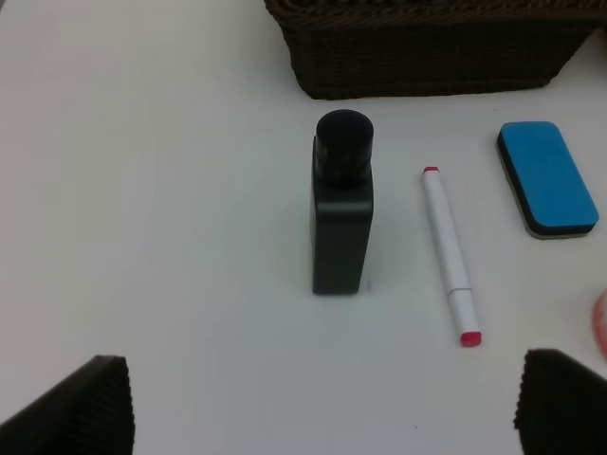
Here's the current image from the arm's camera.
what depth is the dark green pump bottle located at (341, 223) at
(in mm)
336 mm.
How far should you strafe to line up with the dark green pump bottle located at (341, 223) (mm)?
17 mm to the right.
